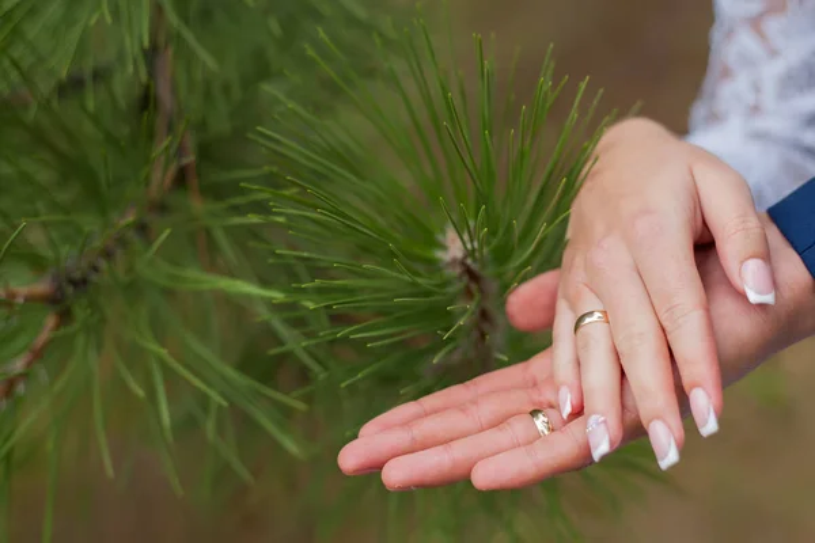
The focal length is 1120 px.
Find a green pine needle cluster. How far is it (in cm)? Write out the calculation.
Position in the image: (420, 209)
Endpoints: (344, 386), (491, 60)
Apparent size = √((491 - 344)² + (386 - 60)²) = 358 px
Real size ≈ 12.5 cm
Distance from the camera = focal length × real size / apparent size = 1120 × 12.5 / 358 = 39.1 cm
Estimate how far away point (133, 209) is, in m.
0.422
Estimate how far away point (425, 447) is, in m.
0.375
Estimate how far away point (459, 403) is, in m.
0.395
